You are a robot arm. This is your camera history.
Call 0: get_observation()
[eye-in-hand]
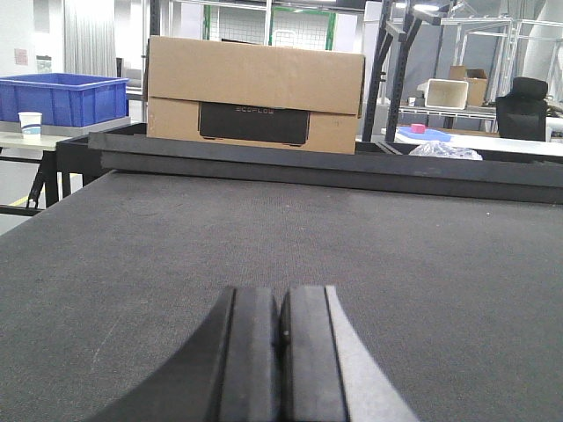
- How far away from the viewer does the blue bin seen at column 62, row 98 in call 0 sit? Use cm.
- 143.9 cm
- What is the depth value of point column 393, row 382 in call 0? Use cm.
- 35.2 cm
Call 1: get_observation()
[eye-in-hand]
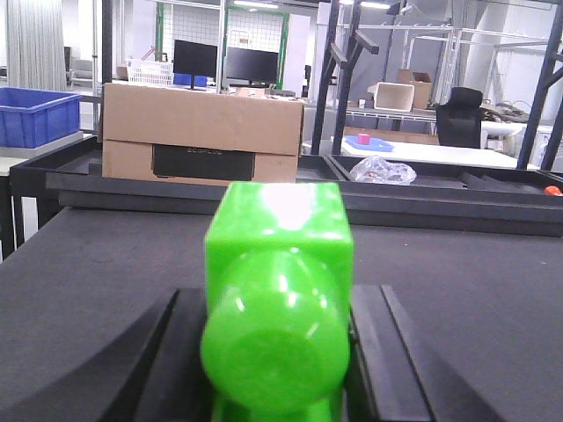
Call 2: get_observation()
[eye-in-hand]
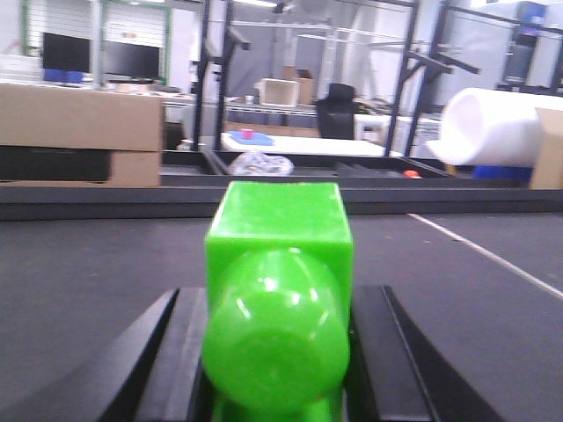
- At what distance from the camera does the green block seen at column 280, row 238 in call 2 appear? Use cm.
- 10.2 cm
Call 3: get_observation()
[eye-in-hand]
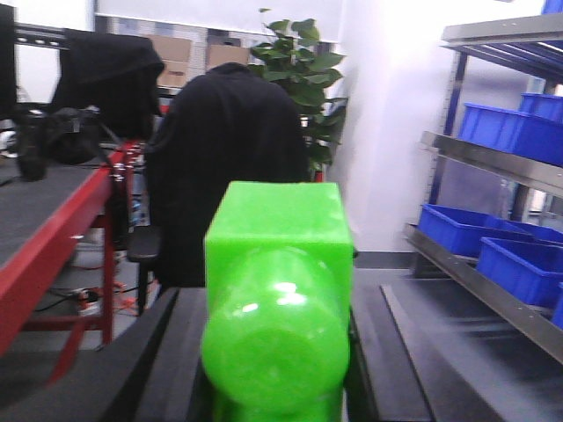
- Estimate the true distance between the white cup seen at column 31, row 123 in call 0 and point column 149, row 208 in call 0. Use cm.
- 90.4 cm
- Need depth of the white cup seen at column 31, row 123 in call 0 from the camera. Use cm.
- 139.3 cm
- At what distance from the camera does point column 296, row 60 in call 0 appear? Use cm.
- 91.2 cm
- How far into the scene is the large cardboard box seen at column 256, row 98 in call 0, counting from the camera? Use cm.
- 92.4 cm
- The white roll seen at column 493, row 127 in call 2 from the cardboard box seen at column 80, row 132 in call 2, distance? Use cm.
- 149.4 cm
